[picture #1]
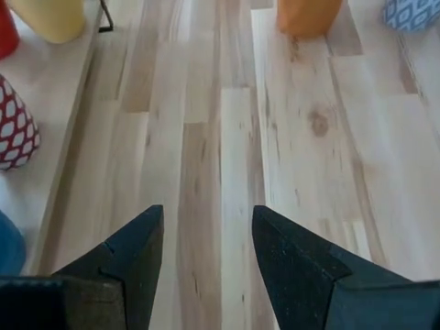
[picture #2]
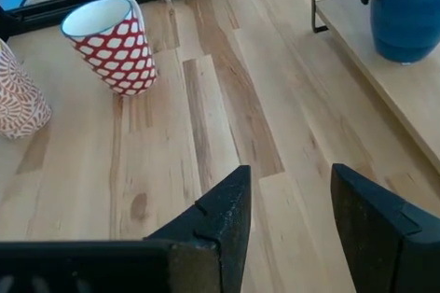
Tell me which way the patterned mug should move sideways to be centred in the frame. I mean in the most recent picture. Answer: right
